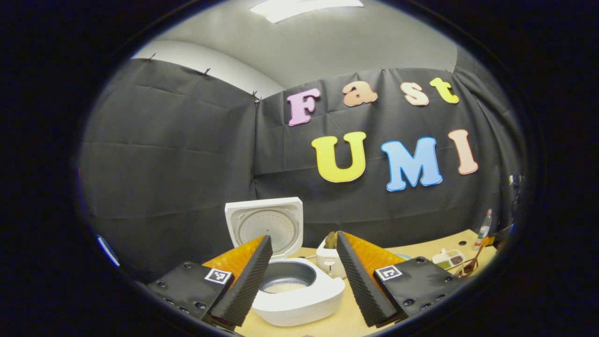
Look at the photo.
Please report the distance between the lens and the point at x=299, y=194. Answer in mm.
It's 1010 millimeters away.
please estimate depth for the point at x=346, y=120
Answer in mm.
About 920 millimeters.
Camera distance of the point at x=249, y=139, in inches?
50.6 inches.
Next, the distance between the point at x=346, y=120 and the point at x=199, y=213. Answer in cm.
Roughly 118.3 centimeters in a straight line.
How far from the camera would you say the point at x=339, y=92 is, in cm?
Depth: 96.7 centimeters.
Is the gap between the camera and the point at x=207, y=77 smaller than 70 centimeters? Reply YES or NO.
NO
